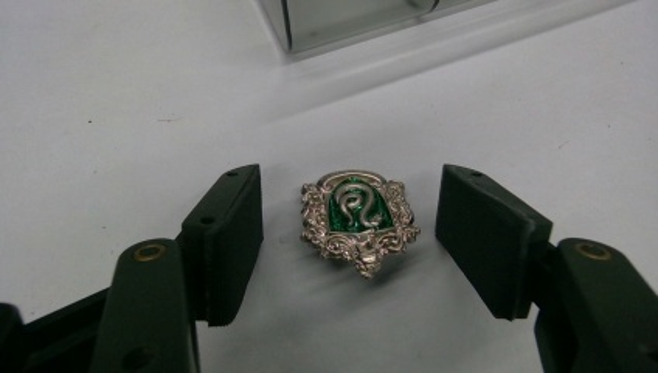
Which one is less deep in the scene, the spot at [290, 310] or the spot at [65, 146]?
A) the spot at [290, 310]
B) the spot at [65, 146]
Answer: A
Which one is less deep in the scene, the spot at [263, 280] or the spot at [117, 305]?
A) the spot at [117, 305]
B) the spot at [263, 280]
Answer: A
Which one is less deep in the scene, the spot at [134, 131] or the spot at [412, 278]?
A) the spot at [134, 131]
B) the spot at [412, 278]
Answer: B
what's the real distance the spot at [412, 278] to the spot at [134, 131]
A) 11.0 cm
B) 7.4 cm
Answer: A
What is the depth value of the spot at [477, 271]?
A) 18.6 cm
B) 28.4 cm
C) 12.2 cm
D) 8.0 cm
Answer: D
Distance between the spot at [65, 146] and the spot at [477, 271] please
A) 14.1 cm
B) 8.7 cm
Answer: A
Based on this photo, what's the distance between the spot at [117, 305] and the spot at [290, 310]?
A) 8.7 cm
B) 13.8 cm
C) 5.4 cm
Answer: C
